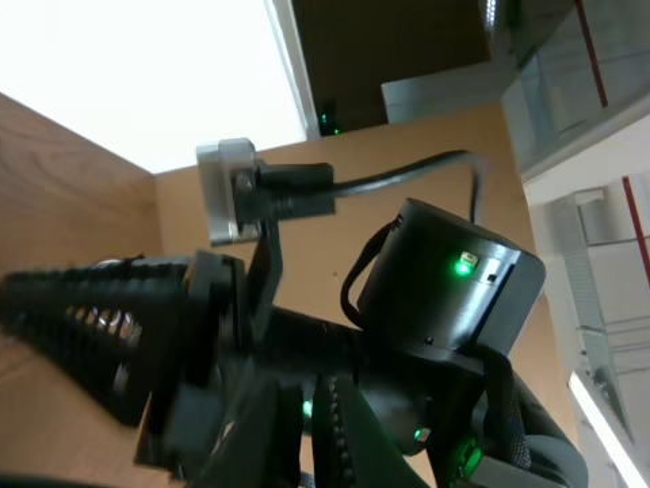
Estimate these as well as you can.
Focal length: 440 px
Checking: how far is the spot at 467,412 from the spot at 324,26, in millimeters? 790mm
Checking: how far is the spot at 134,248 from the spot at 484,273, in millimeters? 771mm
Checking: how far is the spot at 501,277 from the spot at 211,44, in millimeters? 484mm
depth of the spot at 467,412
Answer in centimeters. 20.7cm
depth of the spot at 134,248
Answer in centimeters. 82.6cm
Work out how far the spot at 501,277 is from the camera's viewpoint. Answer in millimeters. 190mm
